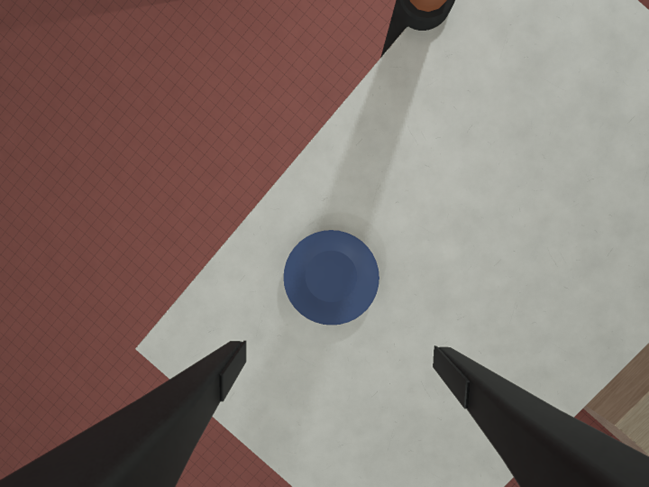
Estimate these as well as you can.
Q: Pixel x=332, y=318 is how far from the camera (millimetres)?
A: approximately 402 millimetres
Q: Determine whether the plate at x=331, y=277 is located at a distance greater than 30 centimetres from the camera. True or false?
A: true
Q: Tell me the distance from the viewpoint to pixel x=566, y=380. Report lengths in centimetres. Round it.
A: approximately 41 centimetres
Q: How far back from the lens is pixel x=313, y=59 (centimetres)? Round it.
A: approximately 112 centimetres
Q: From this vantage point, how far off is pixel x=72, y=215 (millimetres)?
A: approximately 1193 millimetres
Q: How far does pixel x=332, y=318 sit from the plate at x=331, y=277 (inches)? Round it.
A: approximately 3 inches
